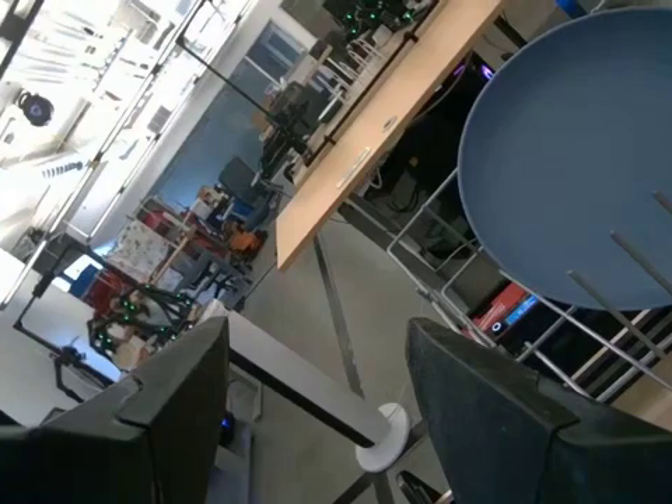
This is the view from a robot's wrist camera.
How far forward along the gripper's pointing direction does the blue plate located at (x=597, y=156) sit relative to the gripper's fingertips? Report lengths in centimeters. Approximately 20.9 cm.
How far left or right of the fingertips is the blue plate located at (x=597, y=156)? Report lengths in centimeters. 20.2 cm to the right, roughly.
